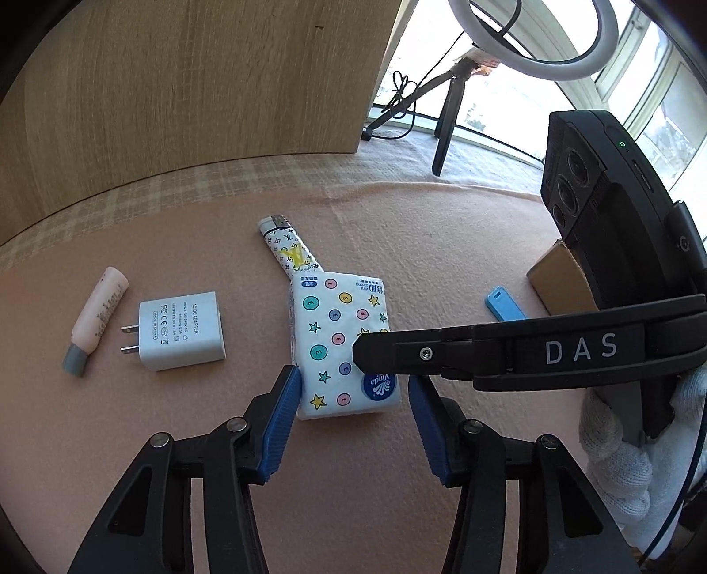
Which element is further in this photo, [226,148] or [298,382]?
[226,148]

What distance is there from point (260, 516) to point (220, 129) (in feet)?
1.00

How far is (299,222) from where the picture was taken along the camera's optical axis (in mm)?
210

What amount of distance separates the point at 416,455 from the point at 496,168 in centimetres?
59.4

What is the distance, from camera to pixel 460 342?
8.4 centimetres

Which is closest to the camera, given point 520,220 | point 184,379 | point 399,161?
point 184,379

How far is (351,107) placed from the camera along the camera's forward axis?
0.25m

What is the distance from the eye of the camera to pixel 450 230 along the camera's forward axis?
272 mm

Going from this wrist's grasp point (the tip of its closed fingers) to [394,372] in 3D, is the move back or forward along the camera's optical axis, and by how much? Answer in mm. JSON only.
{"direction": "back", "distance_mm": 20}

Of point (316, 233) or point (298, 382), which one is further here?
point (316, 233)

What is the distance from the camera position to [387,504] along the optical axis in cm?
12.0

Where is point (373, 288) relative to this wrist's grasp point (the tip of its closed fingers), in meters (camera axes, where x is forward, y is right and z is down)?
(0.019, 0.010, -0.042)

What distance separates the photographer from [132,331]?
11.7 cm

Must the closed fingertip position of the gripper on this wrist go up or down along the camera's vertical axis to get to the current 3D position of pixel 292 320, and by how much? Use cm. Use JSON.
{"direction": "up", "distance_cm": 2.5}

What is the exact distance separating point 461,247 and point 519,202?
0.28m

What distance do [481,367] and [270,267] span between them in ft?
0.49

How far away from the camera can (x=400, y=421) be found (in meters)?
0.15

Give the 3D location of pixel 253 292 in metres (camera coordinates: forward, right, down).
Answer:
(0.167, -0.065, -0.006)

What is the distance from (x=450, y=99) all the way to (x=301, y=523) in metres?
0.47

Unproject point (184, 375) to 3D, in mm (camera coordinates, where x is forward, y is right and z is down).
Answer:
(126, -94, 41)

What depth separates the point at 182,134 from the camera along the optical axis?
7.17 inches

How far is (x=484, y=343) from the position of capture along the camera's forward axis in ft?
0.24

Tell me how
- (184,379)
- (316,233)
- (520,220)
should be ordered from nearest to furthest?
1. (184,379)
2. (316,233)
3. (520,220)

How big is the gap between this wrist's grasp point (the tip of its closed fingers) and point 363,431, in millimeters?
41

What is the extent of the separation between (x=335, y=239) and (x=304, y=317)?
0.329 ft

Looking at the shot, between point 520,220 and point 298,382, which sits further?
point 520,220

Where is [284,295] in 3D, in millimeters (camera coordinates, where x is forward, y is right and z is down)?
(173, -46, -4)
